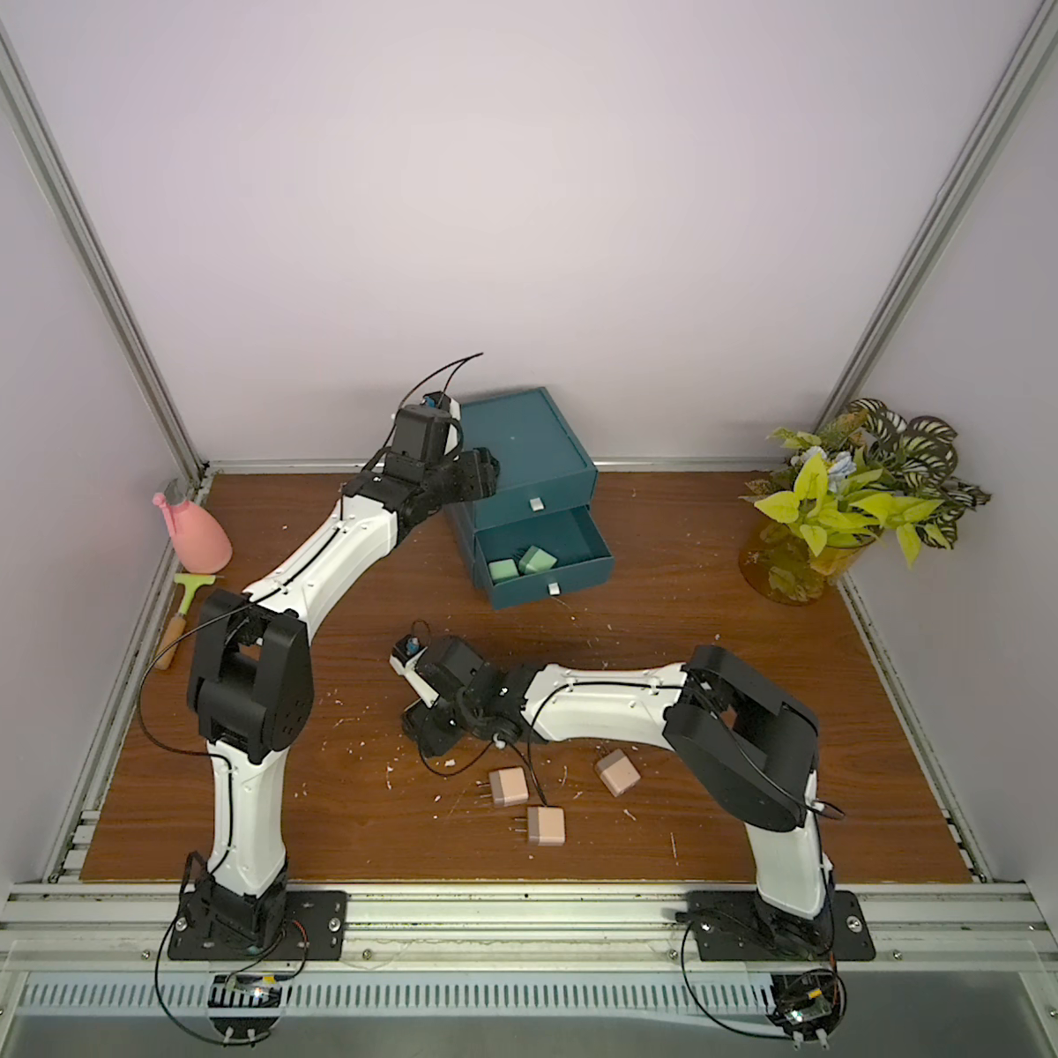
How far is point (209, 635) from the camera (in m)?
0.535
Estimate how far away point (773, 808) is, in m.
0.488
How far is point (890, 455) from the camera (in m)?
0.923
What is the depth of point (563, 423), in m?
0.987
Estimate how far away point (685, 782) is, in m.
0.859
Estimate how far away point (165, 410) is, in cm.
113.8
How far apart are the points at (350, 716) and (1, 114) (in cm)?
88.3
